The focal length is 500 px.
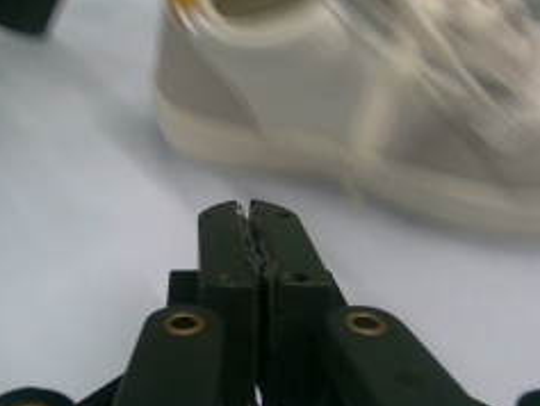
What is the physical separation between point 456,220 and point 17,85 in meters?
0.186

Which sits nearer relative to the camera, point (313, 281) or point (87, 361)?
point (313, 281)

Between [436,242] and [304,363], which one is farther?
[436,242]

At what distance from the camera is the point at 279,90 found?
14.2 centimetres

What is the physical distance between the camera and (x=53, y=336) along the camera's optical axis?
13.5cm

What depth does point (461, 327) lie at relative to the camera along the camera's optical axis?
0.472 feet

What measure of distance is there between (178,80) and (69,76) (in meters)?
0.087

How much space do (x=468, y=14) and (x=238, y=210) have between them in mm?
79

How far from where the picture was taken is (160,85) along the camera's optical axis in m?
0.167

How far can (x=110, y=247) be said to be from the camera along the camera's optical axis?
156 mm

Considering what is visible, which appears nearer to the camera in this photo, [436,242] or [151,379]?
[151,379]

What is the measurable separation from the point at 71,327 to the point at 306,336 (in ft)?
0.289

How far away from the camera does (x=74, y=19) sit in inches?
9.66

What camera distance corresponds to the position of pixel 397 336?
2.76 inches

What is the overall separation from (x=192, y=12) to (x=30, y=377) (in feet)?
0.362

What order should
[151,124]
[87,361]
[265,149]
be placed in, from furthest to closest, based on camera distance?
[151,124], [265,149], [87,361]

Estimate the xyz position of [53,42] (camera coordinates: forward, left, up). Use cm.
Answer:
(23.2, 10.6, 7.9)

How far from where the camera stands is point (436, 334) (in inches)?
5.59

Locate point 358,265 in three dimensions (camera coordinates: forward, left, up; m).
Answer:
(0.155, -0.026, -0.019)

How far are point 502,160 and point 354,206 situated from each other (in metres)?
0.045

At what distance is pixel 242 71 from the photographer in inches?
5.53

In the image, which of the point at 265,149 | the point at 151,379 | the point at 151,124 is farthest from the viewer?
the point at 151,124

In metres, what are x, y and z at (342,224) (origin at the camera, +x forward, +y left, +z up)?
(0.165, -0.023, -0.007)
